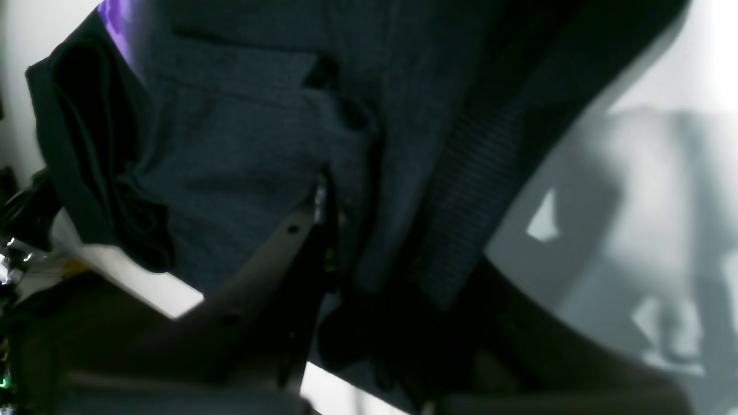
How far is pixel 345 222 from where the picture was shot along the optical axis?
9.5 cm

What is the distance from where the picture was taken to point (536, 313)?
6.1 centimetres

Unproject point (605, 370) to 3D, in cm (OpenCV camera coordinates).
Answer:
(3.6, 2.5, 4.8)

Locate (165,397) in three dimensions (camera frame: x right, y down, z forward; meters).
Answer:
(-0.025, 0.023, 0.038)

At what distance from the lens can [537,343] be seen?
5.3 centimetres

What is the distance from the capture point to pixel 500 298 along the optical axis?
65mm

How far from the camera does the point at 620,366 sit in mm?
49

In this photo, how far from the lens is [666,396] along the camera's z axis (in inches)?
1.54

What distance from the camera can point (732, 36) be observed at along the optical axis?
66 mm

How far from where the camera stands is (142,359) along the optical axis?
48 millimetres

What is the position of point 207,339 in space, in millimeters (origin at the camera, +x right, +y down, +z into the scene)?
(-27, 22, 52)

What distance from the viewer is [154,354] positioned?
49mm
